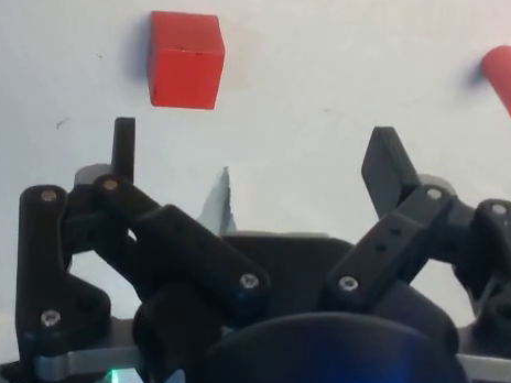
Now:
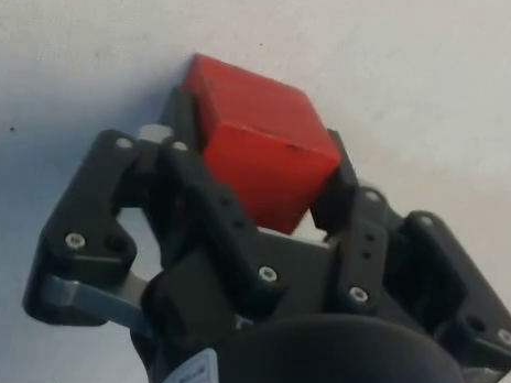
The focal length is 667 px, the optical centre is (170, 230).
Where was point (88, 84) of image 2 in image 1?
[136, 29]
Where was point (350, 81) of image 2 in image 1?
[276, 15]
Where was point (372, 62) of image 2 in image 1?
[286, 4]
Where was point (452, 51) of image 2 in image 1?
out of view
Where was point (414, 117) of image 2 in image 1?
[316, 31]
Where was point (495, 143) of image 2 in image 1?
[369, 41]
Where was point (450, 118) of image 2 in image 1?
[338, 29]
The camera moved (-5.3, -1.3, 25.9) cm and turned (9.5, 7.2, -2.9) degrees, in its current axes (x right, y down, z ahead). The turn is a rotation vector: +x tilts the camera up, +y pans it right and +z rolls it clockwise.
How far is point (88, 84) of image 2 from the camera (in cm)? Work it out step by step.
In image 1: (136, 29)
Lens distortion: small
Without the rotation = (136, 29) rotated by (-9.5, -7.2, 2.9) degrees = (61, 140)
Disparity in y = 140 - 84 = 56 px
Pixels from centre = 140 - 230 = -90 px
Depth = (focal length * move down - pixels from centre * move ahead) / disparity = (667 * (-1.3) - (-90) * 25.9) / 56 = (-867.1 - (-2331)) / 56 = 1463.9 / 56 = 26.1 cm
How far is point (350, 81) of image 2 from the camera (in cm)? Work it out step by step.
In image 1: (276, 15)
Lens distortion: small
Without the rotation = (276, 15) rotated by (-9.5, -7.2, 2.9) degrees = (196, 137)
Disparity in x = 196 - 350 = -154 px
Pixels from centre = 196 - 170 = 26 px
Depth = (focal length * move right - pixels from centre * move ahead) / disparity = (667 * (-5.3) - 26 * 25.9) / (-154) = (-3535.1 - 673.4) / (-154) = -4208.5 / (-154) = 27.3 cm
